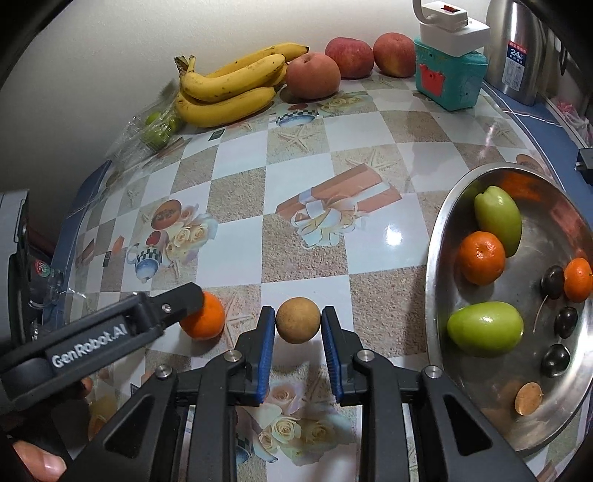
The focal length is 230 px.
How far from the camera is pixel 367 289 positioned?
152 mm

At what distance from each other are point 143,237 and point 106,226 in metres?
0.141

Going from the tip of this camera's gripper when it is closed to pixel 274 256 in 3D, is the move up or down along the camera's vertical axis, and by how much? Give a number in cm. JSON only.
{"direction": "up", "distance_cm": 3.6}

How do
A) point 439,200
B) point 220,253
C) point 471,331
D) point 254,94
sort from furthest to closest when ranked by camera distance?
point 254,94 > point 220,253 > point 439,200 > point 471,331

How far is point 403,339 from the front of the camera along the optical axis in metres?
0.133

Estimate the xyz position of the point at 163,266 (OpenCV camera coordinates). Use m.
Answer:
(-0.140, 0.012, 0.212)

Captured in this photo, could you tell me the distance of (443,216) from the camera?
0.401 feet

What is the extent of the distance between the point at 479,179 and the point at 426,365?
0.142 m

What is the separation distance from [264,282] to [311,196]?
8.3 centimetres

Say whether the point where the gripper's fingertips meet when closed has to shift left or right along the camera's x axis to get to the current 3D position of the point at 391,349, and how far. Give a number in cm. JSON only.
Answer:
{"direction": "right", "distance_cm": 6.3}

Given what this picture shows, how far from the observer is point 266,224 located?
19.3 cm

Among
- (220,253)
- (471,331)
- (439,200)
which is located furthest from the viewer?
(220,253)

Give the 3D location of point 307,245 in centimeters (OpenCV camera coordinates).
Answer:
(1.0, -0.7, 17.6)

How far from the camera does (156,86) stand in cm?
30.7

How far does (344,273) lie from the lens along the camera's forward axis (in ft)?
0.528

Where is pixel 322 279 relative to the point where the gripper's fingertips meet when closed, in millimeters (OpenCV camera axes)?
(19, -19, 34)

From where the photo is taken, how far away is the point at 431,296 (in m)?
0.108

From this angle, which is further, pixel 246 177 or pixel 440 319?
pixel 246 177

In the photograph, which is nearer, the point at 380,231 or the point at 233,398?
the point at 233,398

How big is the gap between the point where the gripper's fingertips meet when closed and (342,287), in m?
0.045

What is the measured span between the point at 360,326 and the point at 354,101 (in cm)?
25.8

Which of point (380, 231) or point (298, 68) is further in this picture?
point (298, 68)

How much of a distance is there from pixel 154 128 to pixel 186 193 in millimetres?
177

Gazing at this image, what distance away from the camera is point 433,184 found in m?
0.164

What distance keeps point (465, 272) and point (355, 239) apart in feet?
0.282

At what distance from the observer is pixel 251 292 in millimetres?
175

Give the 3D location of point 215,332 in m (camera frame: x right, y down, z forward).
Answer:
(-0.058, 0.056, 0.152)
